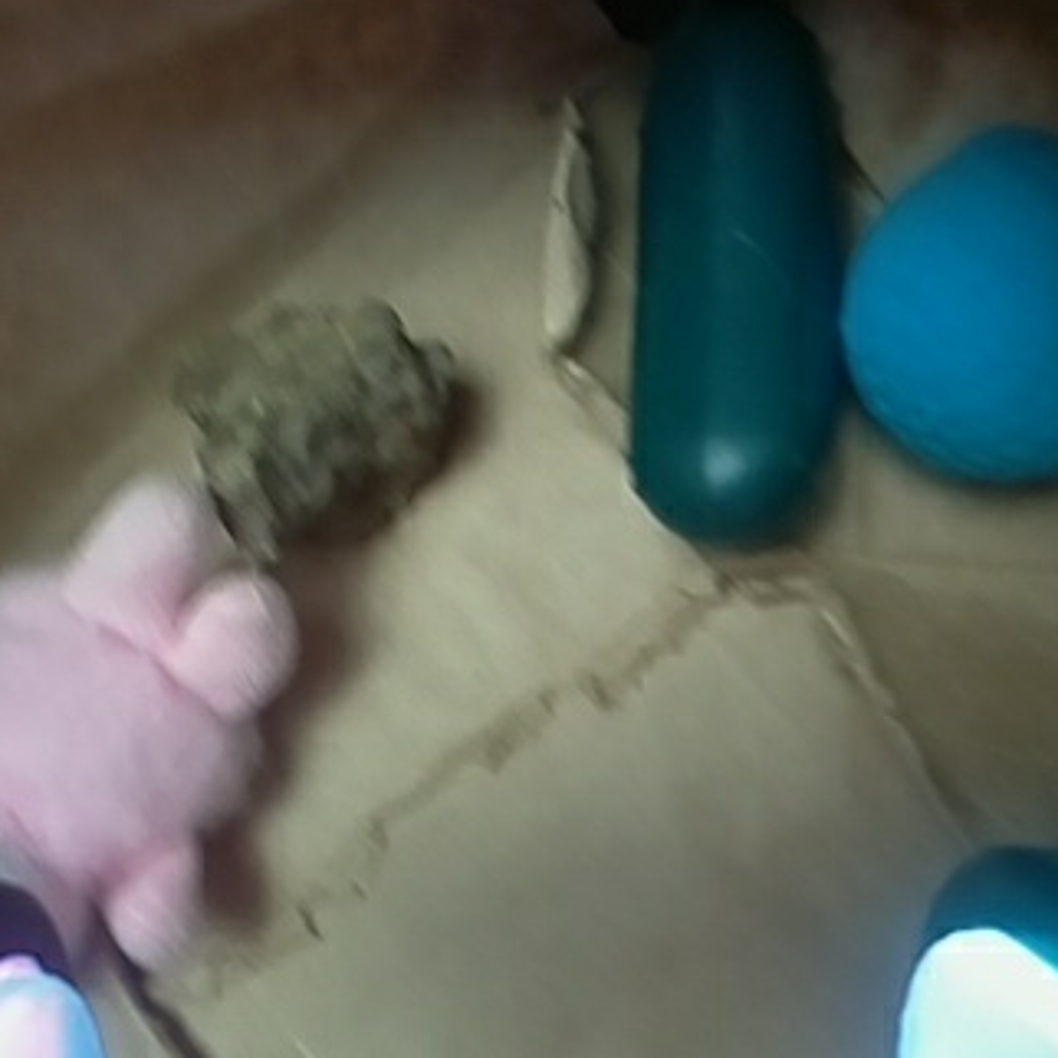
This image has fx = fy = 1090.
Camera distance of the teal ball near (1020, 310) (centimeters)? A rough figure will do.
Approximately 12 centimeters.

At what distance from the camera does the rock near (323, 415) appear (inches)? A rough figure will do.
Approximately 5 inches.

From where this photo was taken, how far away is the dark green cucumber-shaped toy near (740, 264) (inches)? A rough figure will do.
Approximately 5 inches.

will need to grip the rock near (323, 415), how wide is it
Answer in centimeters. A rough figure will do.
Approximately 3 centimeters.

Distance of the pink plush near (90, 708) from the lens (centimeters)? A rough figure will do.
Approximately 13 centimeters.

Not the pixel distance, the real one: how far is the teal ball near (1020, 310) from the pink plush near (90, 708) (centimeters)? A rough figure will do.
Approximately 12 centimeters.

